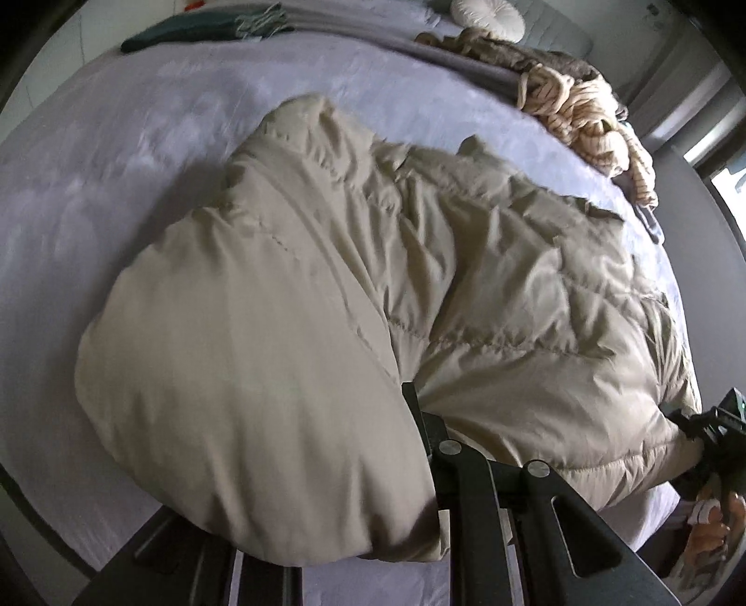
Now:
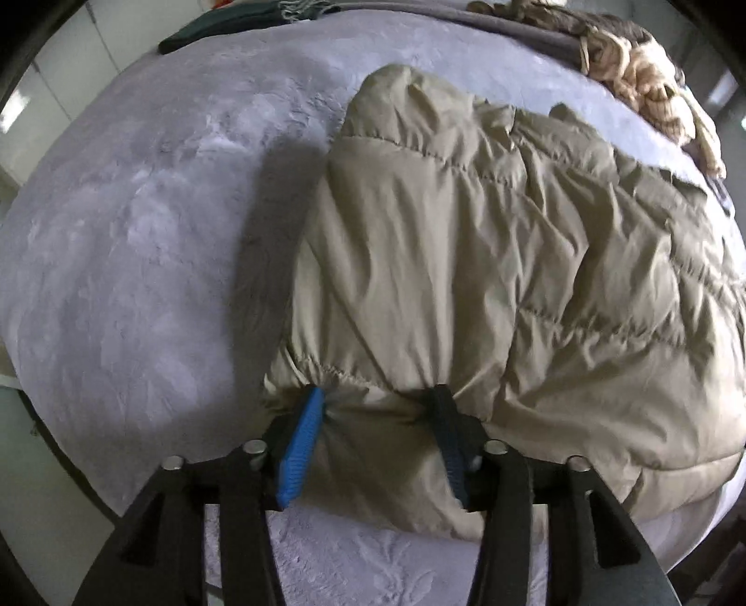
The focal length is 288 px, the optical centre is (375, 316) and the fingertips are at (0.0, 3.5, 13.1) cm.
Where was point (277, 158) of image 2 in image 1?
[190, 185]
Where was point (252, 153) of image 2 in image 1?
[170, 177]
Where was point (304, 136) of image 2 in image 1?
[218, 164]
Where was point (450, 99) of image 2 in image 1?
[352, 131]
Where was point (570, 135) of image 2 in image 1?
[460, 166]
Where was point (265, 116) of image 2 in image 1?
[190, 140]
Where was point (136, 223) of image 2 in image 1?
[63, 240]
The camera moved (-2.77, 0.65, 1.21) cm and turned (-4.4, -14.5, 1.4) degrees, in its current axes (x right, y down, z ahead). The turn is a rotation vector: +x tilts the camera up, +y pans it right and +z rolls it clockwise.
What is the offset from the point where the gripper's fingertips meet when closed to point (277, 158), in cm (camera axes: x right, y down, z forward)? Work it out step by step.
Same point in image 1: (190, 185)
Lens distortion: too large to triangulate
Depth ≈ 19.7 cm
Right of the camera ≈ -7.9 cm
Down from the camera ≈ -12.7 cm
From the fingertips = (right, down, depth) - fingertips = (-7.9, -12.7, 19.7) - (0.0, 3.5, 13.1) = (-7.9, -16.2, 6.6) cm
If I closed now, would that point be between the fingertips? no
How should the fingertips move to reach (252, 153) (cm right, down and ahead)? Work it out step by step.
Same point in image 1: (170, 177)
Lens distortion: too large to triangulate
Depth ≈ 19.8 cm
Right of the camera ≈ -10.3 cm
Down from the camera ≈ -13.8 cm
From the fingertips = (right, down, depth) - fingertips = (-10.3, -13.8, 19.8) - (0.0, 3.5, 13.1) = (-10.3, -17.3, 6.7) cm
If I closed now, would that point be between the fingertips? no
